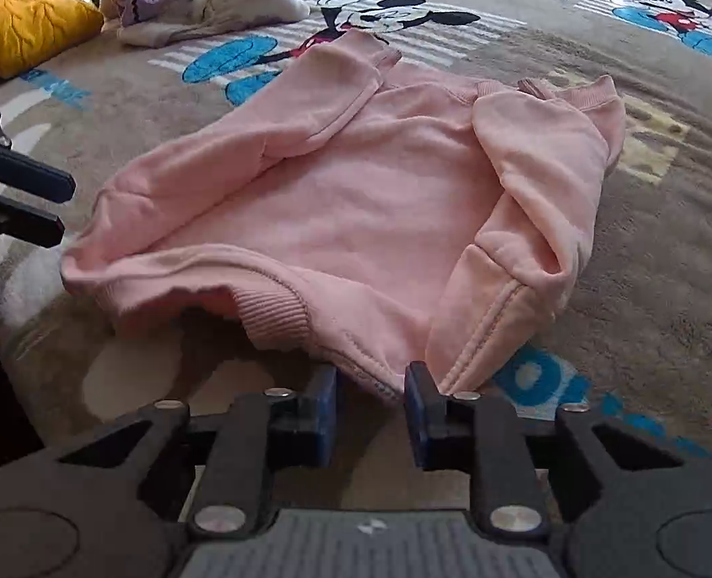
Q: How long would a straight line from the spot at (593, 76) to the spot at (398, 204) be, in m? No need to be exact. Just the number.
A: 0.30
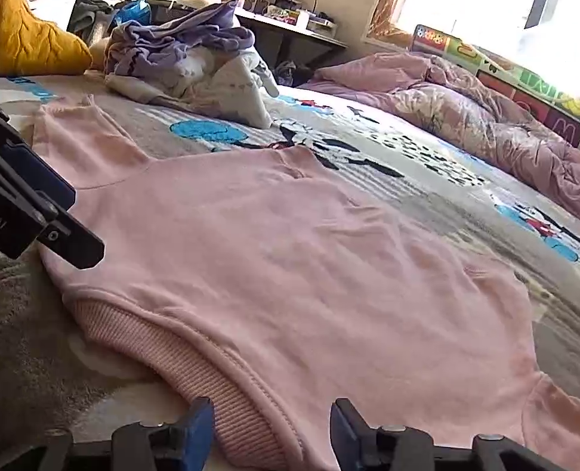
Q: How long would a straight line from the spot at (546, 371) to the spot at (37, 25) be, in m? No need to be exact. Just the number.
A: 0.85
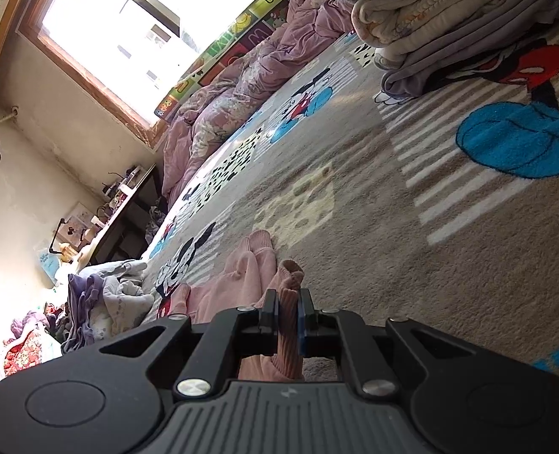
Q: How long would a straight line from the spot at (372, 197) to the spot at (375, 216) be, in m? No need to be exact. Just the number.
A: 0.03
